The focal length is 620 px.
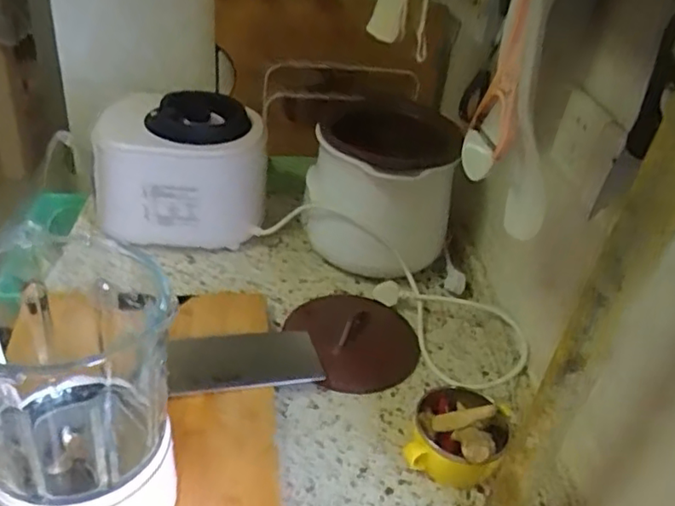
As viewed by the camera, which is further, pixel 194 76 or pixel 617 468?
pixel 194 76

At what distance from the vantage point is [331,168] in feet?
2.792

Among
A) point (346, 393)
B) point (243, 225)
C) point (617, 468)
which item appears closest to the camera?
point (617, 468)

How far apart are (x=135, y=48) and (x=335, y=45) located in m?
0.338

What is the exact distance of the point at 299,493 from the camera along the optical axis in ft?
1.952

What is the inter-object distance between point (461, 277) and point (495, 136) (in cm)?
40.1

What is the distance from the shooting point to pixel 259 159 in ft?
2.986

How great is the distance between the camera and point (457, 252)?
910mm

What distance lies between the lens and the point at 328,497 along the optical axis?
59.3 centimetres

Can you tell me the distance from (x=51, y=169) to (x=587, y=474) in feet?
3.167

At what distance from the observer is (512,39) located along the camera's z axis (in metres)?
0.463

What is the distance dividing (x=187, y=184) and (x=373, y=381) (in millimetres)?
356

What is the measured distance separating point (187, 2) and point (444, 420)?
74.5 cm

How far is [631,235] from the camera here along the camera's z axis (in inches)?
13.98

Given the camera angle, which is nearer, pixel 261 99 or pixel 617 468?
pixel 617 468

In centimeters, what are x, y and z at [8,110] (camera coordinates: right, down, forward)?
(-124.3, -54.0, 232.7)

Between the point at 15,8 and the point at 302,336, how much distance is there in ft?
6.236

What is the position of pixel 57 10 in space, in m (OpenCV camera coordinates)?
(-0.460, -0.398, 1.011)

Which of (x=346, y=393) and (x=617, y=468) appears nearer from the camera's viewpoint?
(x=617, y=468)

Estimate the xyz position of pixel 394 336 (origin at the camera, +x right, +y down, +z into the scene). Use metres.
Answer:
(0.072, 0.106, 0.784)

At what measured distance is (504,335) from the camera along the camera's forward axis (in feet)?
2.480

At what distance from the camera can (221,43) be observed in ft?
3.298

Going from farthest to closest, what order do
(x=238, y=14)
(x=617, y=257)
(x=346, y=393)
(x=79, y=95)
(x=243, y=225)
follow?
(x=79, y=95)
(x=238, y=14)
(x=243, y=225)
(x=346, y=393)
(x=617, y=257)
